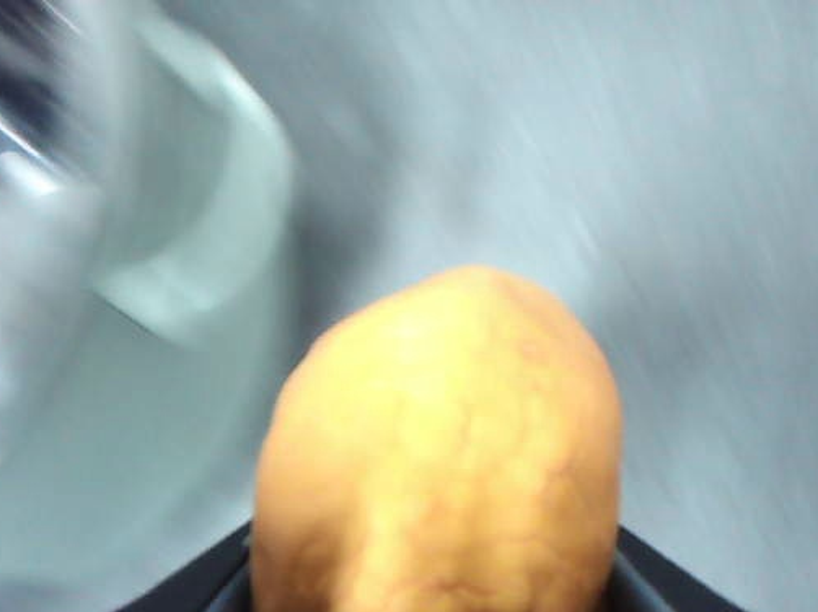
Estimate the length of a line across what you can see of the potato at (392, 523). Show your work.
Actual size ≈ 5.0 cm
Endpoints: (253, 523), (618, 523)
Apparent size = 618 - 253 = 365 px
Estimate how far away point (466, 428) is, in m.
0.086
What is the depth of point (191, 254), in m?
0.189
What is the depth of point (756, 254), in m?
0.282
